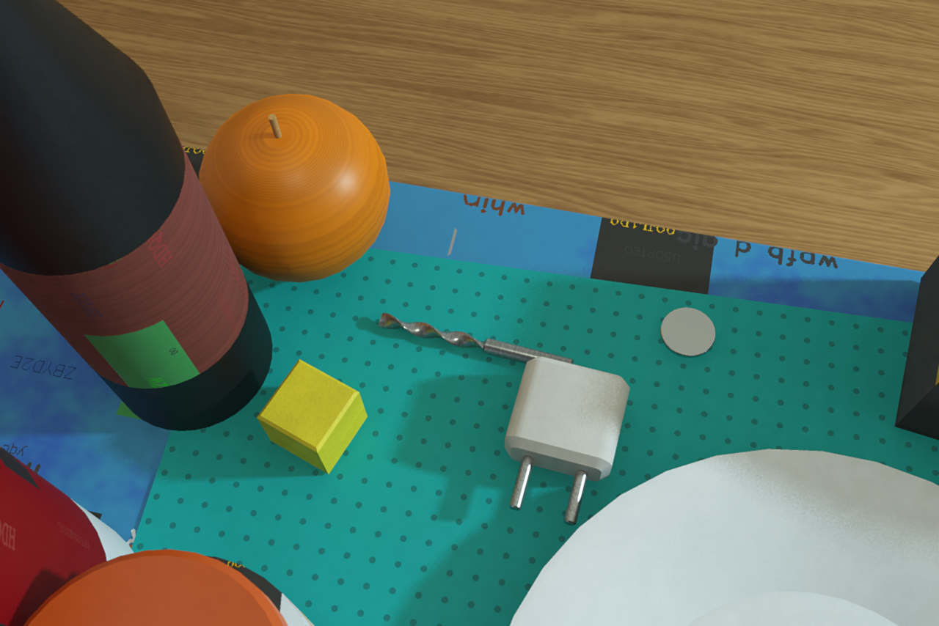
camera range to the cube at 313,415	0.330 m
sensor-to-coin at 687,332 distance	0.366 m
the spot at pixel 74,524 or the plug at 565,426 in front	the spot at pixel 74,524
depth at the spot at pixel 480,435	0.352 m
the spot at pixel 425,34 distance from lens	1.656 m
